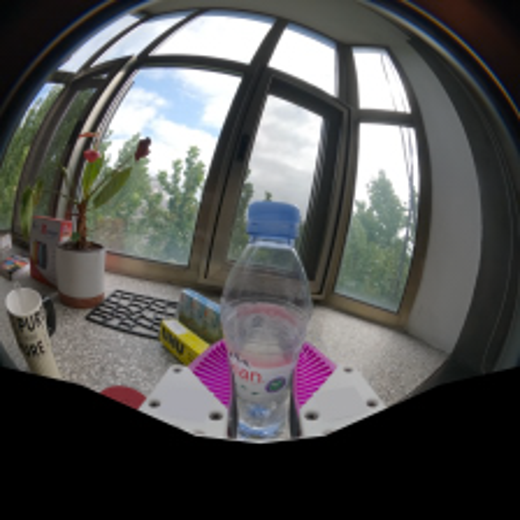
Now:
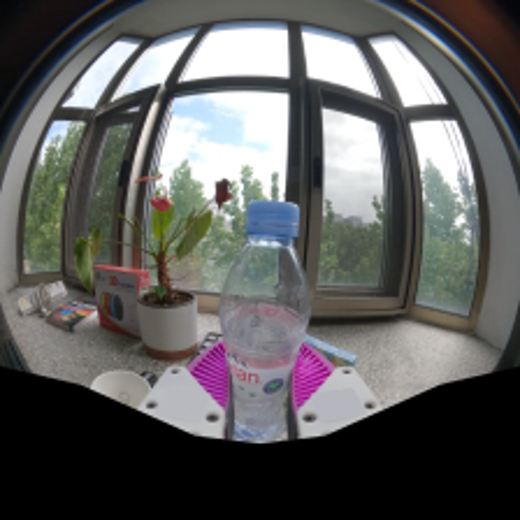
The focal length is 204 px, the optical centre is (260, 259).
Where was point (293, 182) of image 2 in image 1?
[220, 156]
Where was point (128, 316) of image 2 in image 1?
[50, 265]
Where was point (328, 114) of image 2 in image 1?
[272, 101]
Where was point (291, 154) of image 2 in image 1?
[224, 131]
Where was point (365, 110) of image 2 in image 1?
[314, 103]
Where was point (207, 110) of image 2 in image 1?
[163, 83]
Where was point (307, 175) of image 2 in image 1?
[233, 150]
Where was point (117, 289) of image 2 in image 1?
[45, 237]
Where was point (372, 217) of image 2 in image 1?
[294, 201]
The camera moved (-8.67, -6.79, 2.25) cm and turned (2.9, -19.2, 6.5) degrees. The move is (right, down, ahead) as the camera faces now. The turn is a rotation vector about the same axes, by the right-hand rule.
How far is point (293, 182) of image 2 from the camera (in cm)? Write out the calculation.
Match in image 1: (220, 156)
Lens distortion: too large to triangulate
Depth by eye ~ 78.1 cm
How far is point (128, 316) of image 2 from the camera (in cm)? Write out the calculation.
Match in image 1: (50, 265)
Lens distortion: too large to triangulate
Depth by eye ~ 50.3 cm
